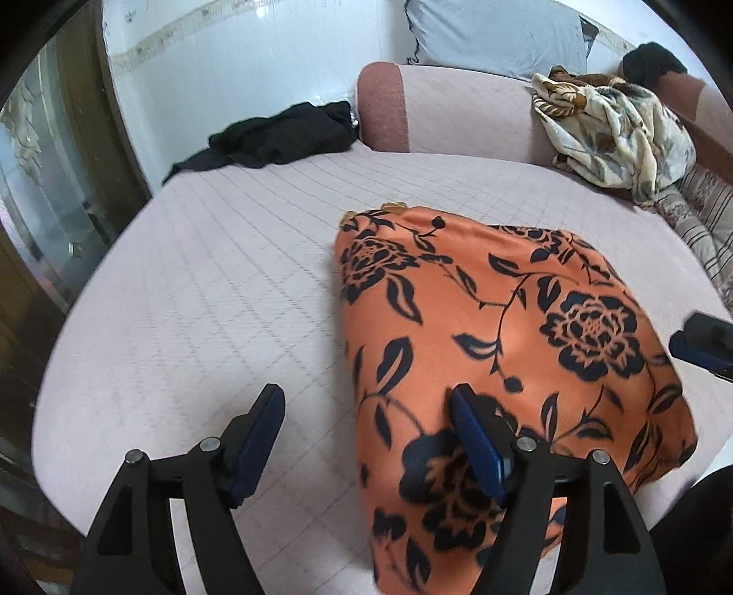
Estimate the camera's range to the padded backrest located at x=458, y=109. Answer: About 18.5 in
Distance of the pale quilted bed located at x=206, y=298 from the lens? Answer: About 10.4 in
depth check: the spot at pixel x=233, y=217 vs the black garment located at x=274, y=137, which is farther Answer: The black garment located at x=274, y=137
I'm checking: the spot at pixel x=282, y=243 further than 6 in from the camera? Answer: Yep
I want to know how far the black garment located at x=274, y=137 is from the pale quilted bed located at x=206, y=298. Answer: About 14.6 in
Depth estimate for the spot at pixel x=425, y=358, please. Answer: About 5.4 in
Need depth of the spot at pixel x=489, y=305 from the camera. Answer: About 6.5 in
